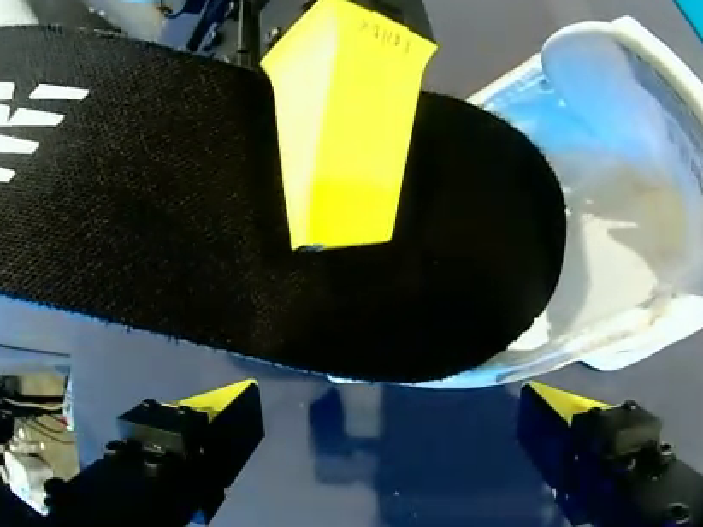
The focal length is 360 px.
Question: Please determine whether the point at column 654, row 23 is closer to the camera than the point at column 192, row 148.
Answer: No

Question: between the point at column 642, row 426 and the point at column 423, row 432 which is further from camera
Reply in plain English.
Answer: I'd go with the point at column 423, row 432.

Question: Does the gap between the lens and the point at column 105, row 385 exceed 20 inches?
Answer: No

Question: Need depth of the point at column 433, row 428 from the camera. Give it in inches. Reply in plain English.
Answer: Estimated at 7.0 inches.

Question: If you stretched a string from the point at column 433, row 428 straight to the point at column 105, row 385, how long would it be? Give it in inches. Reply in plain English.
Answer: Around 10.5 inches, point to point.

Question: Range to the point at column 435, row 425? Give it in inches. Reply in plain English.
Answer: 7.0 inches from the camera.

